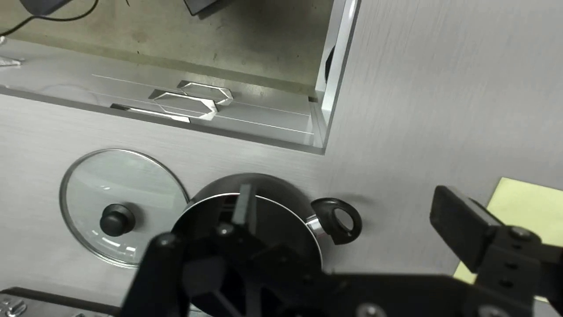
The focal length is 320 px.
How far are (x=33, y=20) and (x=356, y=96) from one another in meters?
1.49

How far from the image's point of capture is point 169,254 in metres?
0.10

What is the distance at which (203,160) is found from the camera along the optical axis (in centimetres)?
55.6

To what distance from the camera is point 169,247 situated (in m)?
0.10

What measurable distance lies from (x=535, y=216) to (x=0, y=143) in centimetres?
93.6

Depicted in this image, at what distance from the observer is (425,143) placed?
1.710 ft

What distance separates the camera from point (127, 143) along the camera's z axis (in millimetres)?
553

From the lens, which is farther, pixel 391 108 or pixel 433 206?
pixel 391 108

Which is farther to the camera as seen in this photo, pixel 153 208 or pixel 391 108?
pixel 153 208

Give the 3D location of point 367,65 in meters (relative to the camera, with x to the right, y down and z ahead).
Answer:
(0.128, -0.142, 0.486)

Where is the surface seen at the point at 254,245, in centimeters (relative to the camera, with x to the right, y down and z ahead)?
(-0.9, 2.8, 10.6)

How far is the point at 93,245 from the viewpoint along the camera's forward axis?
634 mm

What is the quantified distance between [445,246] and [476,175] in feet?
0.46

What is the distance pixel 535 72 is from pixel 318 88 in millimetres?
874

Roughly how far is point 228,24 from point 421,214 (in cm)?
107.7

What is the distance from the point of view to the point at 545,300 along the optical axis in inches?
23.65

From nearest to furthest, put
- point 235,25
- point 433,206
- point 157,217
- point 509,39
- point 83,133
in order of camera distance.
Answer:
point 433,206, point 509,39, point 83,133, point 157,217, point 235,25

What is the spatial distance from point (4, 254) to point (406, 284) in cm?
84.2

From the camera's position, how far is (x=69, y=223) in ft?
2.03

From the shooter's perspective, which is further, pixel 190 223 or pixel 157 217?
pixel 157 217

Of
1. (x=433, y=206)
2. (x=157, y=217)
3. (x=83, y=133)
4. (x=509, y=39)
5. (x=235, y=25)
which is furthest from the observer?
(x=235, y=25)

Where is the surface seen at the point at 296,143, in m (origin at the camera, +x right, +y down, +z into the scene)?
(0.023, -0.028, 0.556)

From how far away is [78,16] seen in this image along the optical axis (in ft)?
4.33
